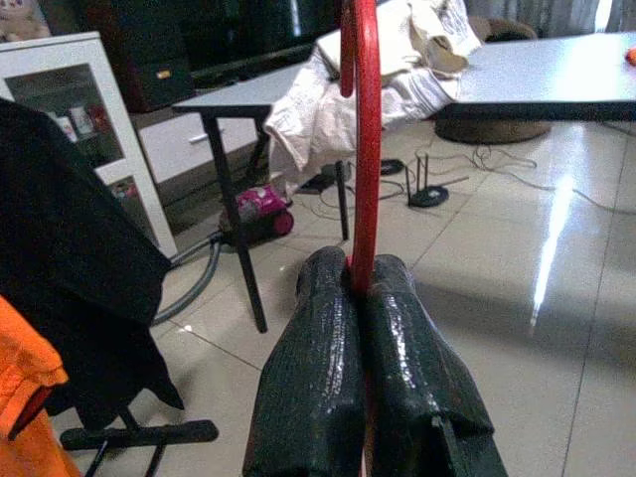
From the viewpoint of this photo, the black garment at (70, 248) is 23.3 in away.
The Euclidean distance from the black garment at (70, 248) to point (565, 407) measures 40.2 in.
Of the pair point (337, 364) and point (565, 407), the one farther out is point (565, 407).
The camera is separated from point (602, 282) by 46.4 in.
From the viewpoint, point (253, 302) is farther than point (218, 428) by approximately 7.7 in.
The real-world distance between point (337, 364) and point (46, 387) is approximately 22.3 in.
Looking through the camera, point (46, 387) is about 19.2 in away.
